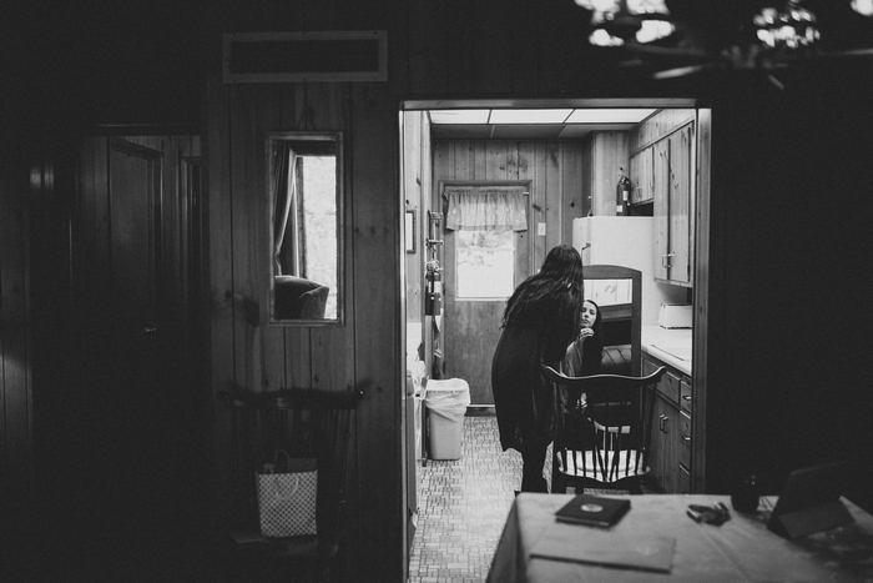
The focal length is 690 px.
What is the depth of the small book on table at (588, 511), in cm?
182.4
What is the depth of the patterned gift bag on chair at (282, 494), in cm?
246.5
